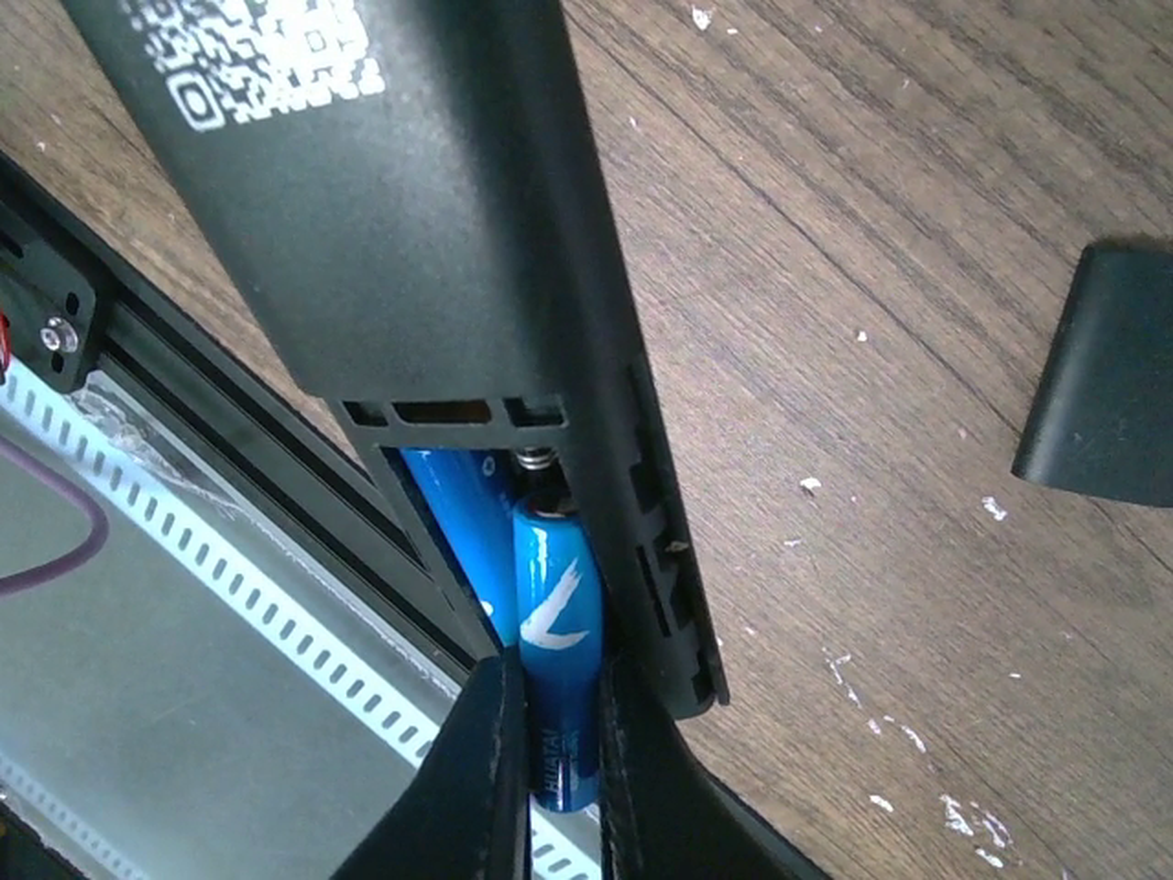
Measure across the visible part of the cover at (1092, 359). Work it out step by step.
True span: about 6.5 cm
Edge pixels: (1092, 242), (1092, 495)
Apparent span = 495 - 242 = 253 px
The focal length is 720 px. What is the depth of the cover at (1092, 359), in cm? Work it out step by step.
Distance from the camera = focal length * true span / apparent span = 720 * 6.5 / 253 = 18.5 cm
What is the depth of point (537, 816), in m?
0.338
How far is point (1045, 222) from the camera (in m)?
0.175
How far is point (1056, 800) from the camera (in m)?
0.241
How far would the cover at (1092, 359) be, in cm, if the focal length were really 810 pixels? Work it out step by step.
Distance from the camera = focal length * true span / apparent span = 810 * 6.5 / 253 = 20.8 cm
